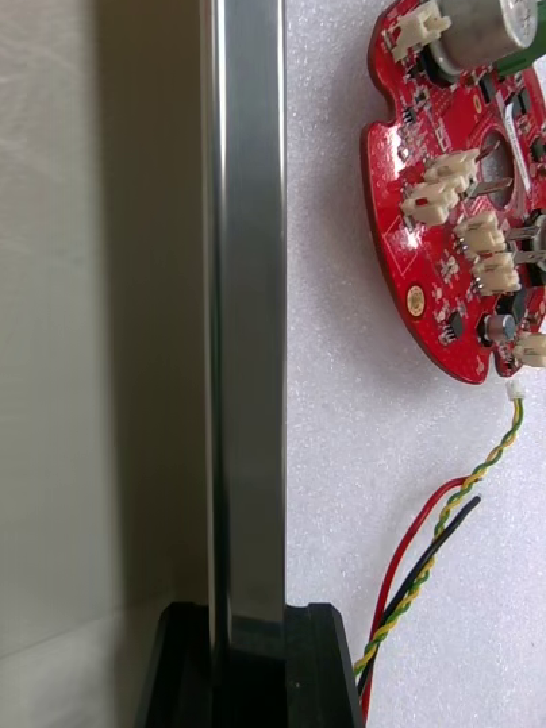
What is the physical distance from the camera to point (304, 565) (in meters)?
0.13

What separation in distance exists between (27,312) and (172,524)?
5.0 cm

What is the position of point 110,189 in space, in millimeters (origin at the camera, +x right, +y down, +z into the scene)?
(-28, -30, 91)

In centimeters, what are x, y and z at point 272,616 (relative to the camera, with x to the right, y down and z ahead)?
(0.0, 4.2, 8.9)

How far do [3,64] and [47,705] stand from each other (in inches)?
4.31

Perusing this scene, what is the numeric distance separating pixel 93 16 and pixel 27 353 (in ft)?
0.19

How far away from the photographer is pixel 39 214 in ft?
0.28

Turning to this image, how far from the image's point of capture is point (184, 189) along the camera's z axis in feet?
0.32

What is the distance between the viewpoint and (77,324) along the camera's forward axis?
90 mm

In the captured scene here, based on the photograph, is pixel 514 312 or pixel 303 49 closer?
pixel 303 49

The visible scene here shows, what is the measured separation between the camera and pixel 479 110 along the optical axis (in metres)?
0.15

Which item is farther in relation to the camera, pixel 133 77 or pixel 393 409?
pixel 393 409

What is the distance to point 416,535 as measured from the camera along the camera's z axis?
0.524ft

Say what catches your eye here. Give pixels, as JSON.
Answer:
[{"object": "metal tray", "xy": [249, 268]}, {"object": "round red circuit board", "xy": [460, 199]}]

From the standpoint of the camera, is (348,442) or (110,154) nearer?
(110,154)

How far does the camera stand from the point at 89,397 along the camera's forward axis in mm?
93

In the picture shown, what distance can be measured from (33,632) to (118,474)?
1.21 inches

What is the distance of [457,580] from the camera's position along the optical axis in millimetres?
178
